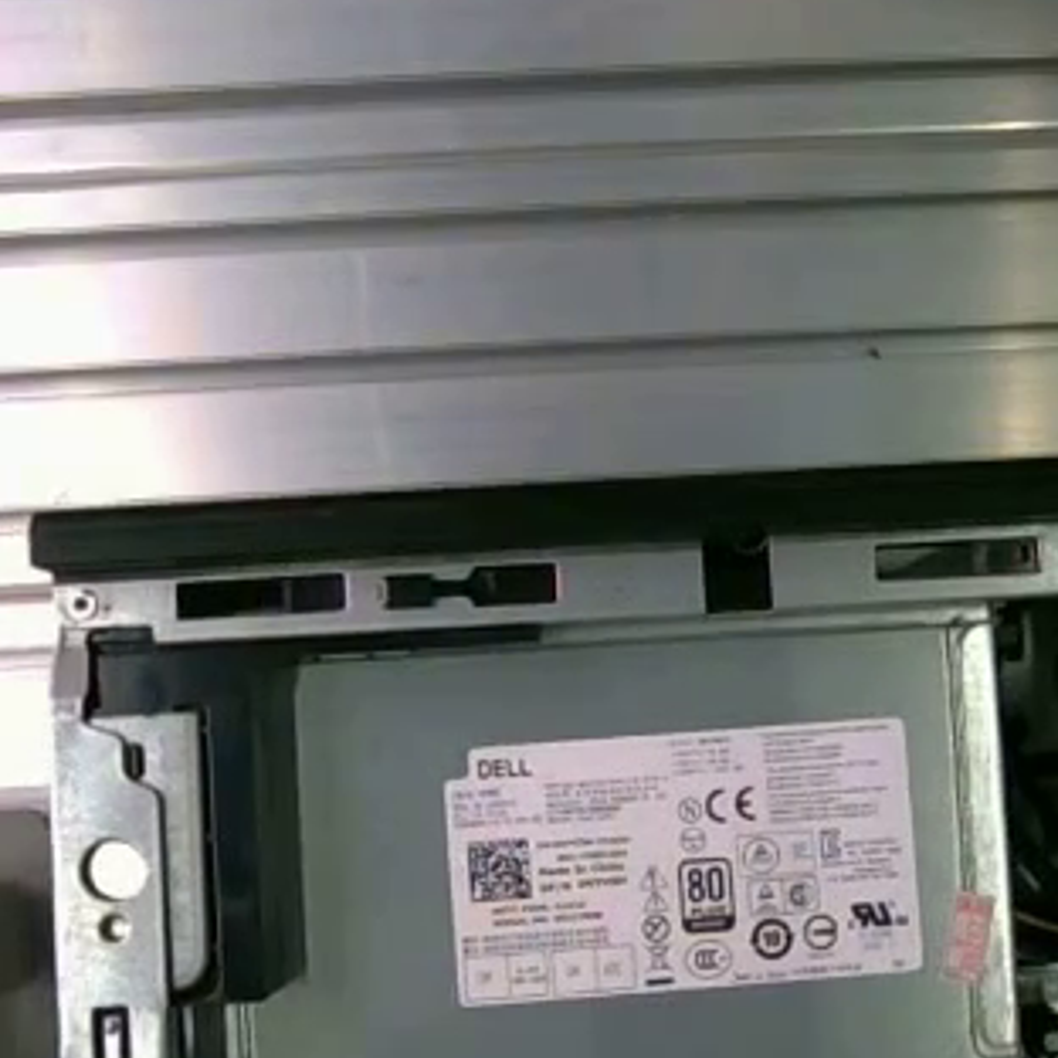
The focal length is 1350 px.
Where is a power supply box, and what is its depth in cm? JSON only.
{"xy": [618, 890], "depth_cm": 22.2}
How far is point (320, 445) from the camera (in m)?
0.383
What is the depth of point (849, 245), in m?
0.390
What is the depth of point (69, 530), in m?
0.208
